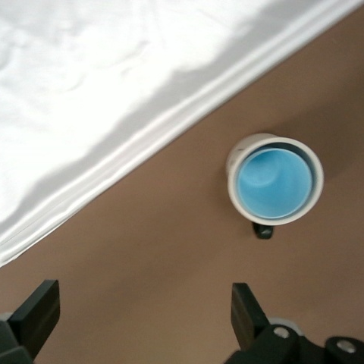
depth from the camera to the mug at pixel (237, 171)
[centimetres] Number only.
31.3
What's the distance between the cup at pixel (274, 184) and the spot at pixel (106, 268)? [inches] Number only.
11.0
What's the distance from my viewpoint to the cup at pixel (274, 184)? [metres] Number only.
0.374
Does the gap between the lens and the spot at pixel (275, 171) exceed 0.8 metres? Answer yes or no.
No
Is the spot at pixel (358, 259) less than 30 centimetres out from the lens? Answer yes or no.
No
